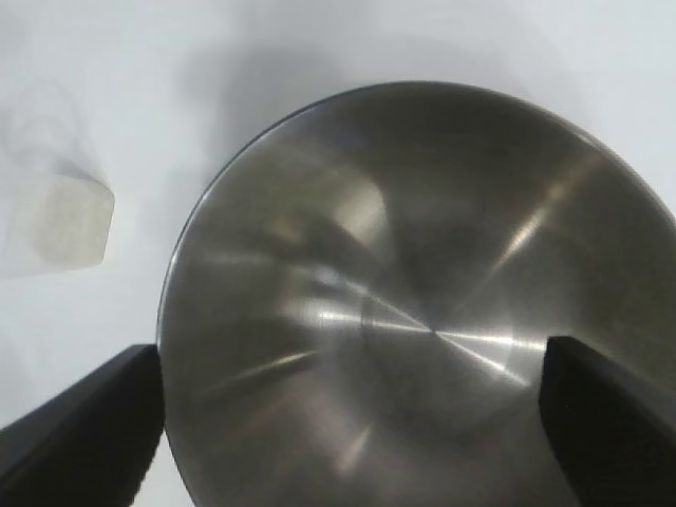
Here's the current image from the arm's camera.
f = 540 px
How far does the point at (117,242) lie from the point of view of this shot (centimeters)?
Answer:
around 32.7 centimeters
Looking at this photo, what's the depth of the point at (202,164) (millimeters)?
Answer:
around 319 millimeters
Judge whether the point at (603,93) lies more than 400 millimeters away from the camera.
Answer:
no
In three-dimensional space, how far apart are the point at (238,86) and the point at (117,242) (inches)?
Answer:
around 4.6 inches
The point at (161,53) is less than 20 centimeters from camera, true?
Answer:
no
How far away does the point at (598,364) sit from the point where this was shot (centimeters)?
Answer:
around 10.4 centimeters
